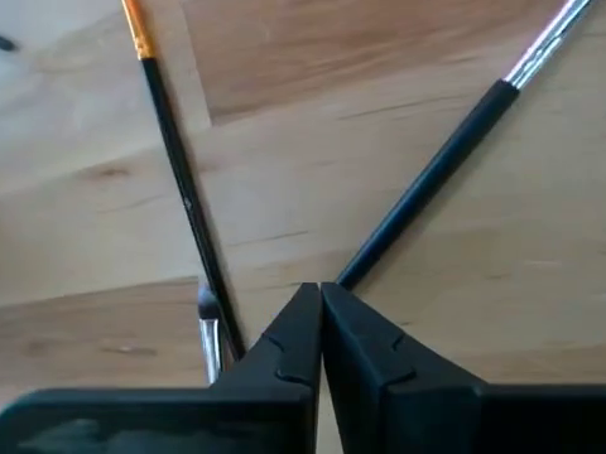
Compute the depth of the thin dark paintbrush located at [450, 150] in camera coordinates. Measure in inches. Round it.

Roughly 4 in.

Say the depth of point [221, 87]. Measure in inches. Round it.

Roughly 5 in.

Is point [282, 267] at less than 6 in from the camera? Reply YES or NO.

YES.

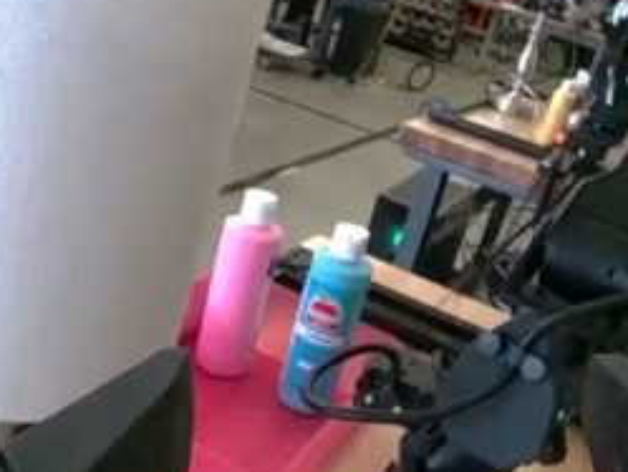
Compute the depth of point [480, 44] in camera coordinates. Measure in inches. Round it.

Roughly 228 in.

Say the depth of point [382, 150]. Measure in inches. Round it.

Roughly 192 in.

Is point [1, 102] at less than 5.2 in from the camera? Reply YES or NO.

NO.

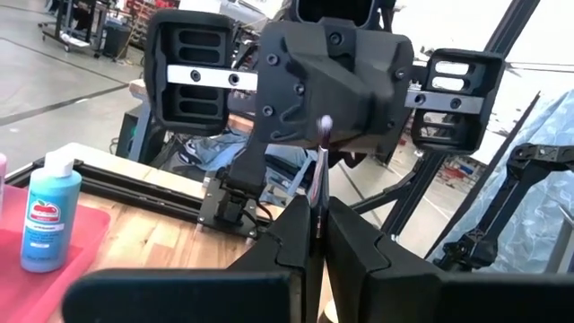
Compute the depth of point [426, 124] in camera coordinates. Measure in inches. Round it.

Roughly 7 in.

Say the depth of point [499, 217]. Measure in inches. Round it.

Roughly 27 in.

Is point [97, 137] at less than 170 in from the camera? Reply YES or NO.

YES.

